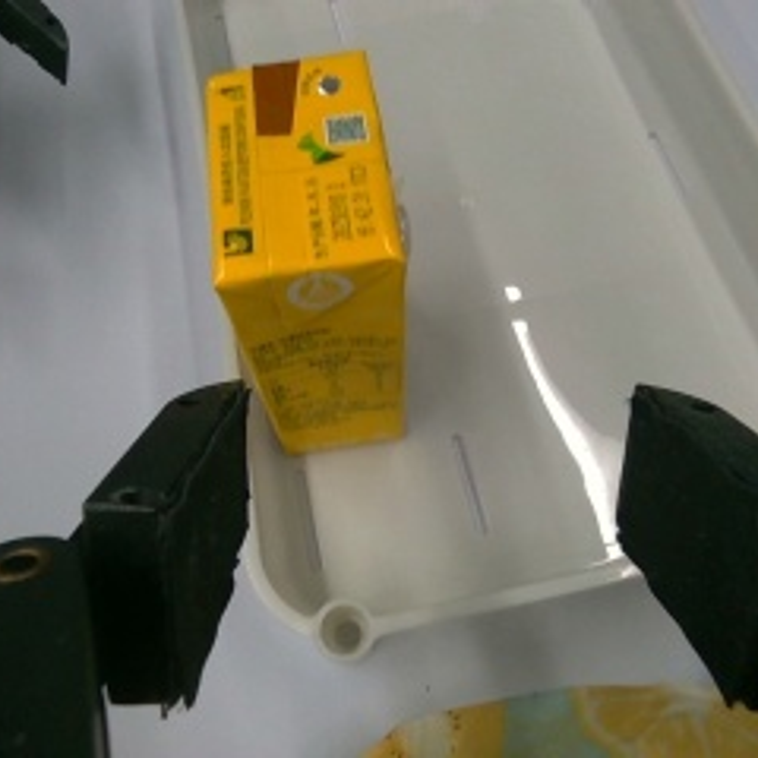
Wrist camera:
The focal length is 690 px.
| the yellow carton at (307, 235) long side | 115 mm |
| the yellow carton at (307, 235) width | 40 mm |
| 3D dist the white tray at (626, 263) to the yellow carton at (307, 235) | 170 mm |
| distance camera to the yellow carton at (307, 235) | 146 mm |
